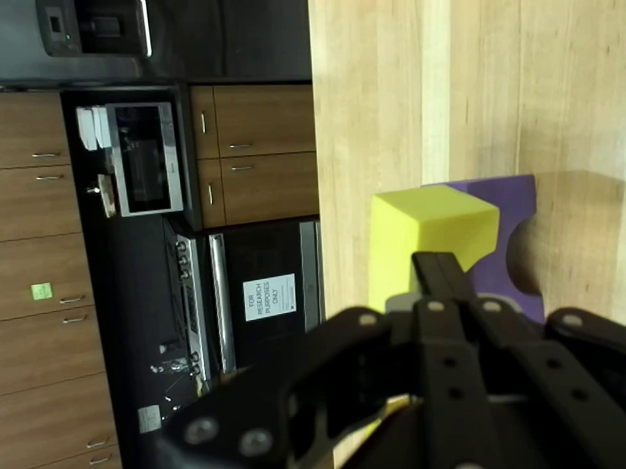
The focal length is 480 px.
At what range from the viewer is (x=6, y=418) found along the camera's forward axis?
2601 mm

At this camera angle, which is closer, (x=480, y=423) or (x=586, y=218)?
(x=480, y=423)

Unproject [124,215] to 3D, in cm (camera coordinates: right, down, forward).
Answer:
(-94.1, -9.4, 249.2)

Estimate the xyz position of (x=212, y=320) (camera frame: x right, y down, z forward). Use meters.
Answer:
(-0.504, 0.436, 2.461)

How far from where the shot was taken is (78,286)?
8.555 feet

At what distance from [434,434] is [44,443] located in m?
3.194

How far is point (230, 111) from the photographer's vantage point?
2377 mm

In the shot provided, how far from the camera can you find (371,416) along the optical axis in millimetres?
118

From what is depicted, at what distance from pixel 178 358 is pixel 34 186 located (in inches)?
48.73

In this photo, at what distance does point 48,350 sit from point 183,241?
94.4 cm

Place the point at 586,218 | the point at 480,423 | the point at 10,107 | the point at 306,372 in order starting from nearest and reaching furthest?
the point at 480,423, the point at 306,372, the point at 586,218, the point at 10,107

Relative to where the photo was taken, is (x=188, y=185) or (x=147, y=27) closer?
(x=147, y=27)

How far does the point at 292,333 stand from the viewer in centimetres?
276.7

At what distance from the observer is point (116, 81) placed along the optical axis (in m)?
2.117

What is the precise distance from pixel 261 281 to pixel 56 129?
1234 millimetres

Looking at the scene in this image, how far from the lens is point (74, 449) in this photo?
9.077ft

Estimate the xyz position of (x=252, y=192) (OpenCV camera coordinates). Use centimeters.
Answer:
(-31.3, -21.8, 251.3)

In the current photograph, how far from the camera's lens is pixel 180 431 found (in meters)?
0.084

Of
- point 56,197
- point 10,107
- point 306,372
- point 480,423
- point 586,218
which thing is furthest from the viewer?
point 56,197

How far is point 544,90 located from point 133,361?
3.074 meters

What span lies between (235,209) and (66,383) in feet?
4.338

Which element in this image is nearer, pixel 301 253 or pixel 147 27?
pixel 147 27

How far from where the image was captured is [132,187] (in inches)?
99.98
